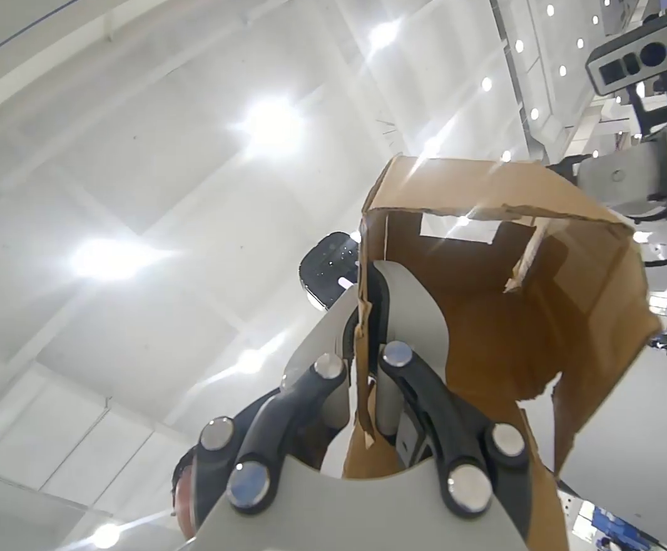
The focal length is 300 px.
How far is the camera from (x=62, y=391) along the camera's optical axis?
4079 millimetres

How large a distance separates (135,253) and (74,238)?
679 millimetres

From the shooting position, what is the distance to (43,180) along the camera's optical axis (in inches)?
128.85

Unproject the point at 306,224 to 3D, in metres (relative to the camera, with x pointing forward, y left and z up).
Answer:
(4.151, 0.294, 0.686)

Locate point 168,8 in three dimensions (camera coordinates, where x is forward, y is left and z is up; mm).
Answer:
(3158, 1758, 2832)

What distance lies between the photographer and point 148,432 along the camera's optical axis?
4510mm

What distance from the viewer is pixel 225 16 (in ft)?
11.050

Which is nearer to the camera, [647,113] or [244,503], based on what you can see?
[244,503]

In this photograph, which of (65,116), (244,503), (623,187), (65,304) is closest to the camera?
(244,503)

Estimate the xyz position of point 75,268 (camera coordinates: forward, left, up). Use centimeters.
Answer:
(372.8, 313.8, 8.1)

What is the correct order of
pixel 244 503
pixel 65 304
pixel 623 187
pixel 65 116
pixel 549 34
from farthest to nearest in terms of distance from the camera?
pixel 549 34 → pixel 65 304 → pixel 65 116 → pixel 623 187 → pixel 244 503

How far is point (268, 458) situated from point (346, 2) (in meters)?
4.973

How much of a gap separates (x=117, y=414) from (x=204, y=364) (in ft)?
4.775

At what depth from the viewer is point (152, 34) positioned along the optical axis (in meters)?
3.208

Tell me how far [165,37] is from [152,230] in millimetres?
2115

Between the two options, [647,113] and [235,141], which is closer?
[647,113]

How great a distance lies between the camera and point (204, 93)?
3546mm

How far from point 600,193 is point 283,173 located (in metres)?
3.985

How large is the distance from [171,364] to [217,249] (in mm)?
1833

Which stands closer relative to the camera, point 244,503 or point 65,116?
point 244,503

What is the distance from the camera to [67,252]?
3641 millimetres

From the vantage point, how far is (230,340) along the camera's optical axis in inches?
174.83

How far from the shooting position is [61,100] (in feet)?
10.138
